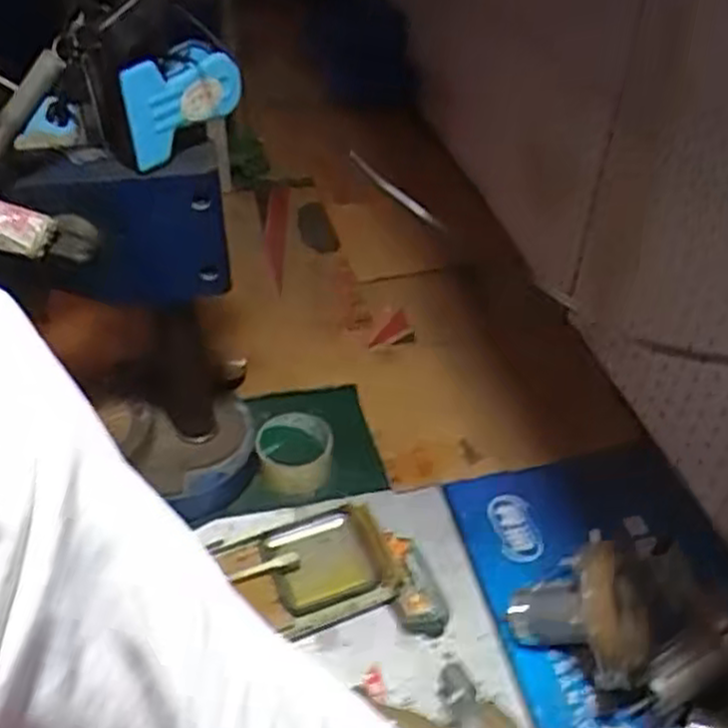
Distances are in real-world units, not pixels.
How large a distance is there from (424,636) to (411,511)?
0.14m

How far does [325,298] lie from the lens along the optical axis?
1.10 metres

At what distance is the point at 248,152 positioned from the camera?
1.31 m

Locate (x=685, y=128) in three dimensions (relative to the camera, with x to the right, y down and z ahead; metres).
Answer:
(0.323, -0.237, 0.775)

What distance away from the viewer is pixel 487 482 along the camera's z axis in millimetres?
841

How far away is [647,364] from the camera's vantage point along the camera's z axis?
87.9 centimetres

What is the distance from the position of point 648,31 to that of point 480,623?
0.60m

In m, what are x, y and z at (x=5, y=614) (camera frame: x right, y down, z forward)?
(-0.080, 0.056, 0.172)

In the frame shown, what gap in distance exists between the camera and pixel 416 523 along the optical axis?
79.8cm

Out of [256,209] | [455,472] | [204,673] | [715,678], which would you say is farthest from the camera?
[256,209]

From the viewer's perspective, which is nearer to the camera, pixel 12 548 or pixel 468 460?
pixel 12 548

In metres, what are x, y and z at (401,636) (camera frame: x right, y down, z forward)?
(0.034, 0.250, 0.708)

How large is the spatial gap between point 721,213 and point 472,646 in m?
0.46

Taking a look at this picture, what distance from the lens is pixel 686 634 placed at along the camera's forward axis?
647mm

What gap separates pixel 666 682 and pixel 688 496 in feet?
0.70

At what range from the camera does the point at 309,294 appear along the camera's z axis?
44.10 inches

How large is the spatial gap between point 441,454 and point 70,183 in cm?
48.1

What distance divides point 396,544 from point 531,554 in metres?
0.14

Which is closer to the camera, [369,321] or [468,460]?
[468,460]

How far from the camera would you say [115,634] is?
193 millimetres

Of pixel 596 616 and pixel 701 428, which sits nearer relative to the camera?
pixel 596 616

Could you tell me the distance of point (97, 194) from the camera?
0.65 meters

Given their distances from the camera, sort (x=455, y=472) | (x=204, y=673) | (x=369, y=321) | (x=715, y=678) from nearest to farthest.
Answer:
(x=204, y=673)
(x=715, y=678)
(x=455, y=472)
(x=369, y=321)
